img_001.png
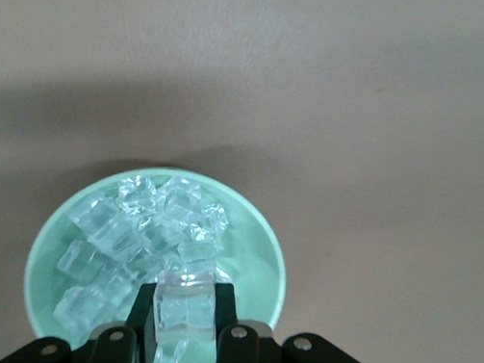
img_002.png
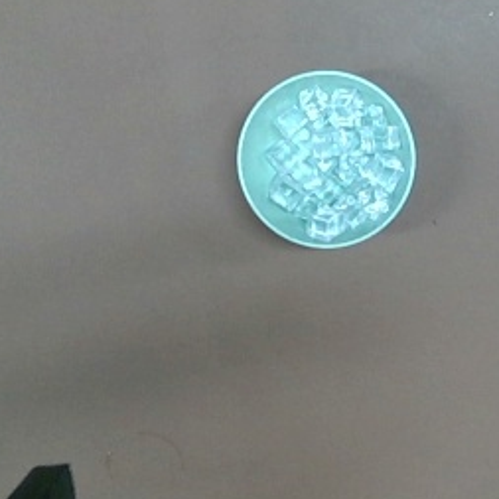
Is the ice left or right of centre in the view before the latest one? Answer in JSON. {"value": "left"}
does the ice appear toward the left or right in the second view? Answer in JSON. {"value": "right"}
